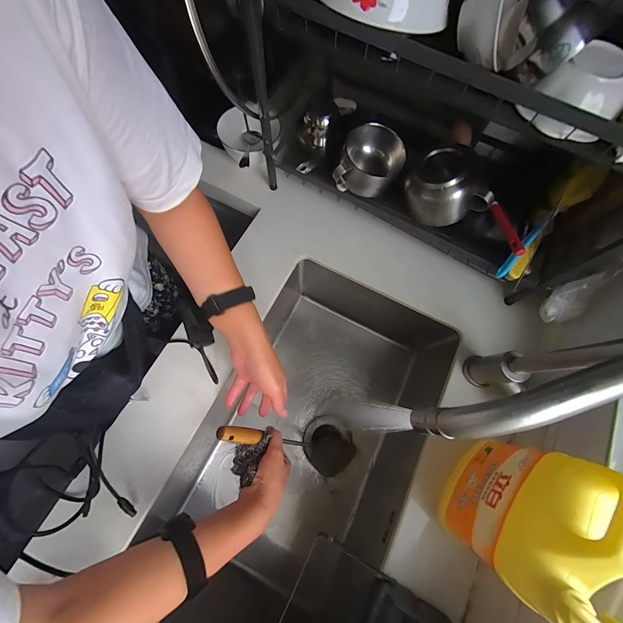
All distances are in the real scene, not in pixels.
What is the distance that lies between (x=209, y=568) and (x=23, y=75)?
0.440 m

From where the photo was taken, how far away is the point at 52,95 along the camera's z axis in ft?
0.547

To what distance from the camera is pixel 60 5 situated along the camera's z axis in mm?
151

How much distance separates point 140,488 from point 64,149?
456 mm

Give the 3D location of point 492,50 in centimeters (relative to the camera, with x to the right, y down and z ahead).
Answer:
(17.8, -25.8, 27.7)

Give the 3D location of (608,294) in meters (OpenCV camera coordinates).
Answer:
(0.466, -0.026, 0.440)

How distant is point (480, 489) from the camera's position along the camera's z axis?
359mm

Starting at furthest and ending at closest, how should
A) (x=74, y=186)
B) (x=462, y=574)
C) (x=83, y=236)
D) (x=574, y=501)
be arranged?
(x=462, y=574) → (x=574, y=501) → (x=83, y=236) → (x=74, y=186)

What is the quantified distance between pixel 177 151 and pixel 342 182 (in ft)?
0.969

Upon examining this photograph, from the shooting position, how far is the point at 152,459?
443 millimetres

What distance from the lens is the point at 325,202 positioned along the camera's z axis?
0.591 m

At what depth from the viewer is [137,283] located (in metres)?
0.458

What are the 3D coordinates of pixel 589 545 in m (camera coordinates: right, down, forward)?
(0.242, 0.204, 0.245)

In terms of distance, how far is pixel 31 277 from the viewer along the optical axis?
0.217m

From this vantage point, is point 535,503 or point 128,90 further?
point 535,503

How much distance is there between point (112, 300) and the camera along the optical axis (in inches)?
12.15

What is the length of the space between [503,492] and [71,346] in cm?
50.2

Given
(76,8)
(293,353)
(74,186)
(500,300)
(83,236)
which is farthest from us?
(293,353)

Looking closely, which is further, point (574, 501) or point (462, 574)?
point (462, 574)

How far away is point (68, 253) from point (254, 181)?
43.6 cm

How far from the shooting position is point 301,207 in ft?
1.938

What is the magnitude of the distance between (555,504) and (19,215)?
1.695 feet

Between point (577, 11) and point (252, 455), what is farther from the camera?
point (252, 455)
